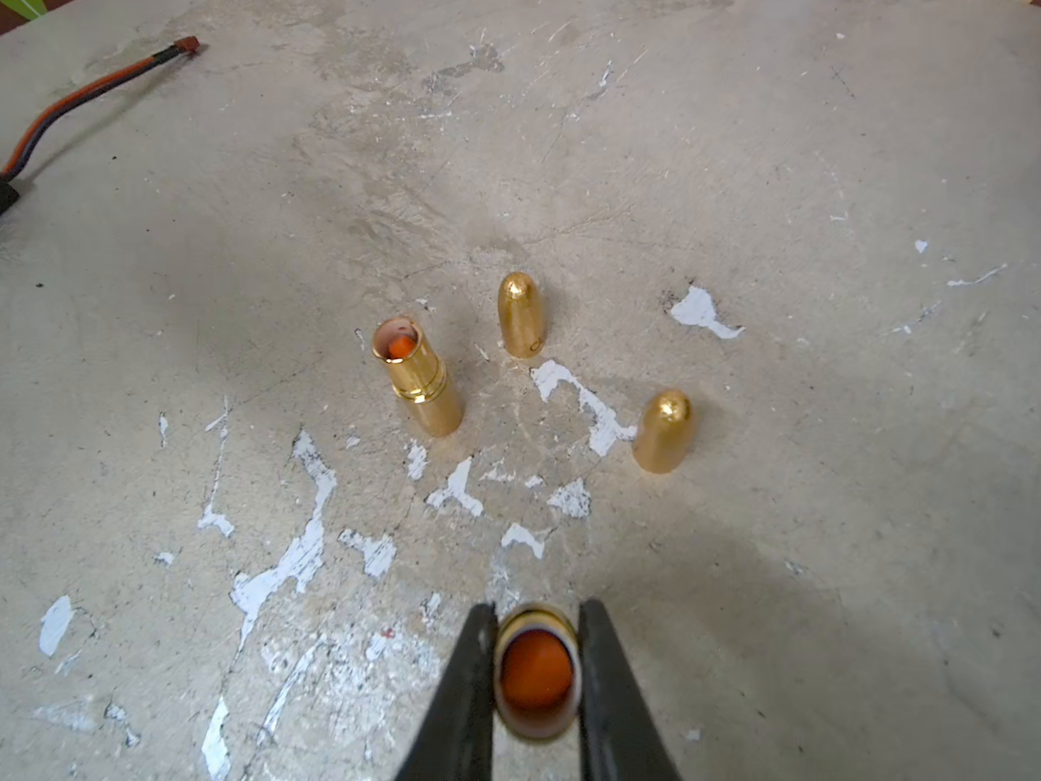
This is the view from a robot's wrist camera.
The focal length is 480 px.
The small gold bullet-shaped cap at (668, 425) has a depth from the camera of 6.1 inches.
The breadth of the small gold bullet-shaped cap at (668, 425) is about 0.7 inches.
